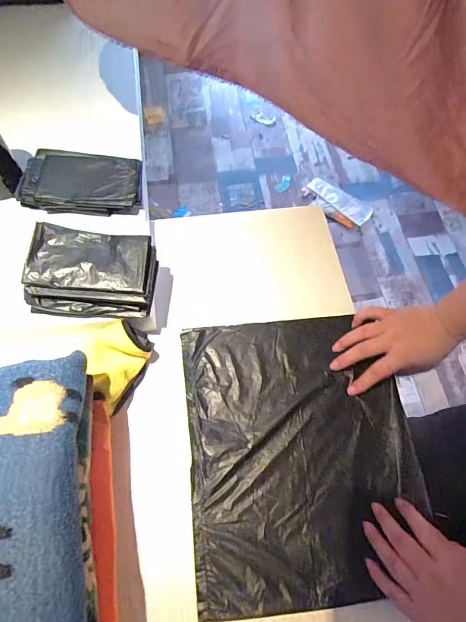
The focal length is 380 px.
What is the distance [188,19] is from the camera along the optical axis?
0.52 m

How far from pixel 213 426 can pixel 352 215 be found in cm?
130.5

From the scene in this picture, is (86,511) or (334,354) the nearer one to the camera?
(86,511)

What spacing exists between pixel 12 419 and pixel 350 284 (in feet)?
4.23

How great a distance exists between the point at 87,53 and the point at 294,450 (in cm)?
87.0

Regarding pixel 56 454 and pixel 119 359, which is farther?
pixel 119 359

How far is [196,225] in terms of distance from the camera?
0.65m

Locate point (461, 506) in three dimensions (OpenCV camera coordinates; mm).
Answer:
(321, 274, 539)

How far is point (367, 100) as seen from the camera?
622 millimetres

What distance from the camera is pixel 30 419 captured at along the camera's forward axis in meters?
0.33

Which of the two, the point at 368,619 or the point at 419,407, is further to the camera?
the point at 419,407

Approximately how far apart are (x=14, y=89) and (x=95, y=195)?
0.54 m

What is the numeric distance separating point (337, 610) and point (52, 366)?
15.54 inches

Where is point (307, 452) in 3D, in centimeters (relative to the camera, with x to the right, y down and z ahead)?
(9.4, 18.0, 48.8)

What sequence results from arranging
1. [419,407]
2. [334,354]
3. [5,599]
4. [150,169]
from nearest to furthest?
[5,599] → [334,354] → [419,407] → [150,169]

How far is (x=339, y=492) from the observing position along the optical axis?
1.534ft

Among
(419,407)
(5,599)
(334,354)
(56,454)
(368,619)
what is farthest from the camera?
(419,407)

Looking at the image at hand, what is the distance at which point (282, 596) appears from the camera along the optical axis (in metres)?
0.42

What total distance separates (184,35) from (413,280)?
1214 mm

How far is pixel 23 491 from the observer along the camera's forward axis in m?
0.30

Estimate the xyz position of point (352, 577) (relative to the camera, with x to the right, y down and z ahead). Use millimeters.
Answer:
(132, 295, 425)

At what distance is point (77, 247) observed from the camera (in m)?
0.49

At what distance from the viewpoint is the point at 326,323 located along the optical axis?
22.19 inches
